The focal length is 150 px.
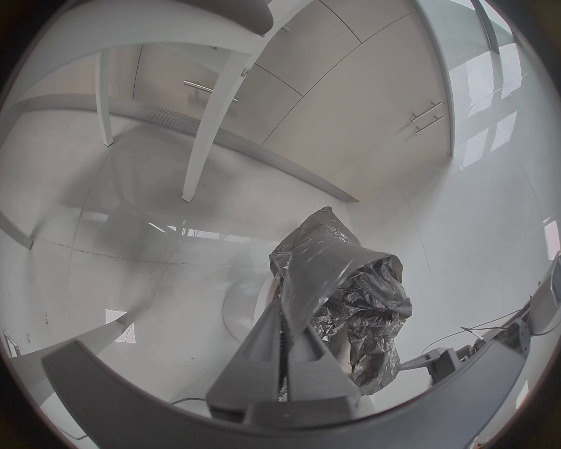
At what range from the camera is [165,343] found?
0.742 ft

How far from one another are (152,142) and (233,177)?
12.06 inches

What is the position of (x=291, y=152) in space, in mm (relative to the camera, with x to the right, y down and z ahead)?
(44, -280, 555)

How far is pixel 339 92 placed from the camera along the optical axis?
0.333 metres

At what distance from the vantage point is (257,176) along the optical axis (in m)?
0.601

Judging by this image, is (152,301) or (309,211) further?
(309,211)

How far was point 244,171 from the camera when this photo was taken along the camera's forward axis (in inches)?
22.24

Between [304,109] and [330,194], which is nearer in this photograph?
[304,109]

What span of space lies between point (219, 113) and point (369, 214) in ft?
3.278

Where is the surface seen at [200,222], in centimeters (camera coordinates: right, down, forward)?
(-22.3, -0.6, 39.3)

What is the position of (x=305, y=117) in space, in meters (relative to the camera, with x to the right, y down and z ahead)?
(0.081, -0.340, 0.416)

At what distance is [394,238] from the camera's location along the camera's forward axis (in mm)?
765

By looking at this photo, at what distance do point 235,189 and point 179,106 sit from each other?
0.320 meters

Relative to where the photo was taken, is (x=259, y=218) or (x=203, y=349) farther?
(x=259, y=218)

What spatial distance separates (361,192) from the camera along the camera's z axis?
86.6cm

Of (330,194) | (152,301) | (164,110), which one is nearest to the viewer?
(152,301)

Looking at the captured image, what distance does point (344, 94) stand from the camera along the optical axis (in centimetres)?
33.9

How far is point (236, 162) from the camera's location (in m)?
0.556

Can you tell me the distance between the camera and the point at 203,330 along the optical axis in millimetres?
293

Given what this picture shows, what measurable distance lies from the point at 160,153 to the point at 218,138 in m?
0.220

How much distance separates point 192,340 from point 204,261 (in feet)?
0.650

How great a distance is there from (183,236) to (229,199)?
0.190 m

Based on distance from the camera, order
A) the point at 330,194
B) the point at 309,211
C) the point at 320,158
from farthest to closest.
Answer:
1. the point at 330,194
2. the point at 309,211
3. the point at 320,158
